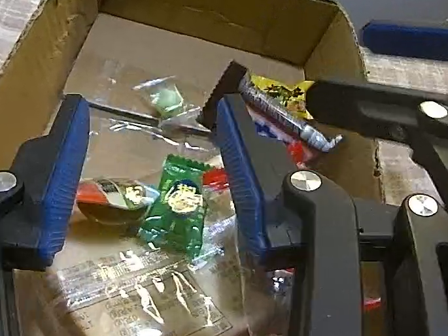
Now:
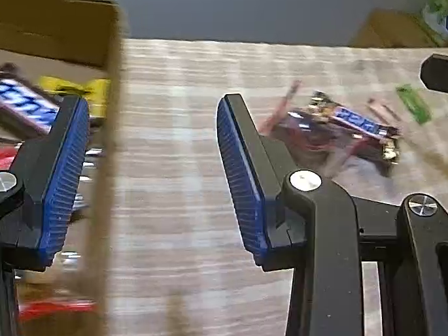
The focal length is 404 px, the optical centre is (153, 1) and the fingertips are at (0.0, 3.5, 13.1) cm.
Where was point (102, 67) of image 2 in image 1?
[302, 67]
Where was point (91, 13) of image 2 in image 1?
[310, 11]
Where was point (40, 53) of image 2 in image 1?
[239, 45]
